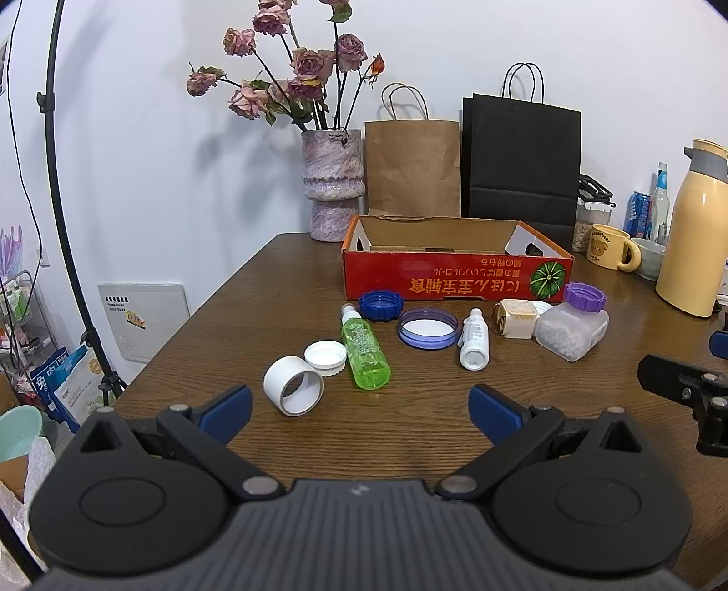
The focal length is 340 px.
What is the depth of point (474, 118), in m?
0.580
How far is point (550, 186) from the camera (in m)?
0.608
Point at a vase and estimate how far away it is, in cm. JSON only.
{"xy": [332, 152], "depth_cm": 62.2}
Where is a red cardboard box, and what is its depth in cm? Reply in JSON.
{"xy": [415, 257], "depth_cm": 42.7}
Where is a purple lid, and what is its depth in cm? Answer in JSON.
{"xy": [582, 296], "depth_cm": 32.2}
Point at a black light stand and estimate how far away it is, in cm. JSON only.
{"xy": [112, 382], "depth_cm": 68.0}
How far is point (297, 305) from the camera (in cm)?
45.6
